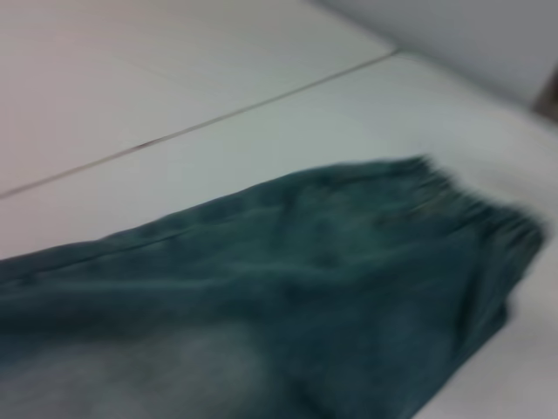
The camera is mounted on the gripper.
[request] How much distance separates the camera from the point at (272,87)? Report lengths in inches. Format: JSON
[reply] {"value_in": 22.9}
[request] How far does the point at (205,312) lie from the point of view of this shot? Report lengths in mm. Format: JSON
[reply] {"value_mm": 312}
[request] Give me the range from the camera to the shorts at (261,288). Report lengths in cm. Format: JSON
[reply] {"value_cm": 33.4}
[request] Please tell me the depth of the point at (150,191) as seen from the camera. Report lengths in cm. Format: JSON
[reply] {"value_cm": 39.7}
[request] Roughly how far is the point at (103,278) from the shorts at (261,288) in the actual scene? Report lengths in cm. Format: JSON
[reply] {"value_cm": 9.5}
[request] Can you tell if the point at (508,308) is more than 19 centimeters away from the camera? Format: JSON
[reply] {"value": true}
